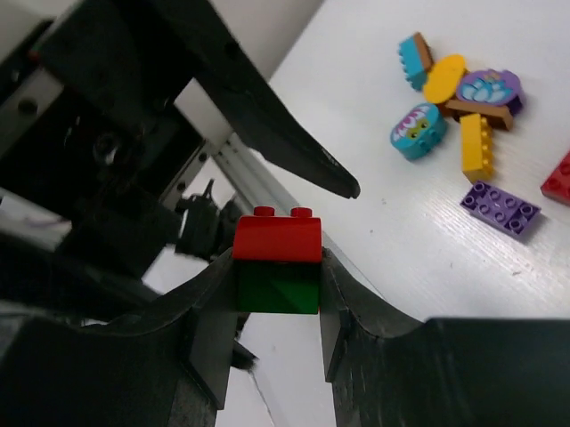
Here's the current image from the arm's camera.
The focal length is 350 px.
The estimated length of the red brick located at x=277, y=238 is 1.3 inches.
Measured point to point, the red brick located at x=277, y=238 and the green brick located at x=277, y=288 are 0.8 inches apart.
Relative to the camera, the red brick located at x=277, y=238 sits at a depth of 5.1 inches.
